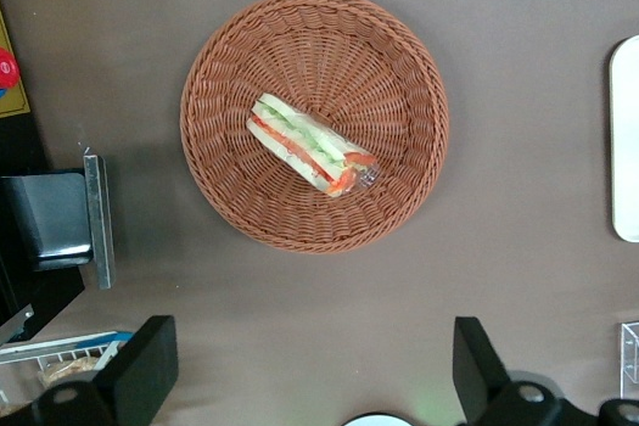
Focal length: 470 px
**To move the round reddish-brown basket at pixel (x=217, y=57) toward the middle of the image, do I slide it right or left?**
Right.

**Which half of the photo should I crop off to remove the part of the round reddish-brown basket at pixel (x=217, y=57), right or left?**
Left.

